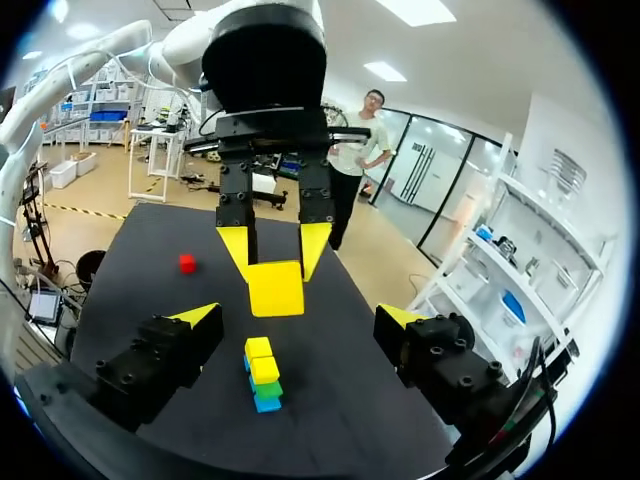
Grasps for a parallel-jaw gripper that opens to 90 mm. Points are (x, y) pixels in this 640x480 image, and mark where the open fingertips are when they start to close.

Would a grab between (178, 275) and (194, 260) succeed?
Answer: Yes

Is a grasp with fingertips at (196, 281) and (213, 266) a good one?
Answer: No

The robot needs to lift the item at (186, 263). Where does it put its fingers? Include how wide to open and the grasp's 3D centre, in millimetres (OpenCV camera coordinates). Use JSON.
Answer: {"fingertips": [[176, 266], [198, 267]], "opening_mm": 54, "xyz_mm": [-266, 76, 418]}

